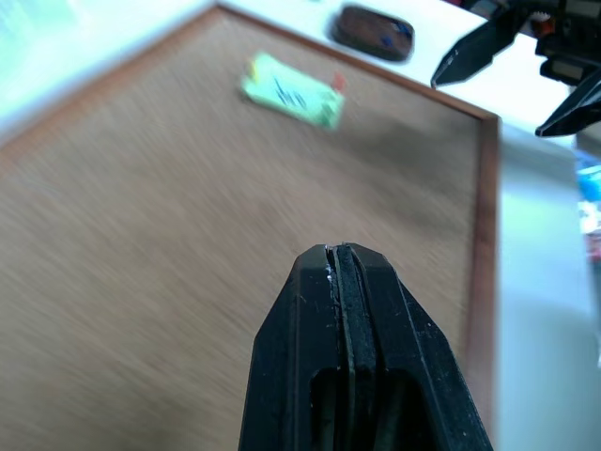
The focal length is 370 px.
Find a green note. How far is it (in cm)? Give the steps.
Location: (272, 84)
Edges: (248, 71), (339, 117)
Apparent span = sqrt((339 - 248)^2 + (117 - 71)^2) = 102 px
Physical span ≈ 8.6 cm
Distance from the camera = focal length * physical span / apparent span = 370 * 8.6 / 102 = 31.2 cm
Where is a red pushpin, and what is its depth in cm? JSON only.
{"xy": [339, 82], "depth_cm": 33.6}
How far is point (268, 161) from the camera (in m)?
0.252
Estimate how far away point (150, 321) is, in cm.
17.0
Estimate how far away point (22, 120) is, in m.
0.237
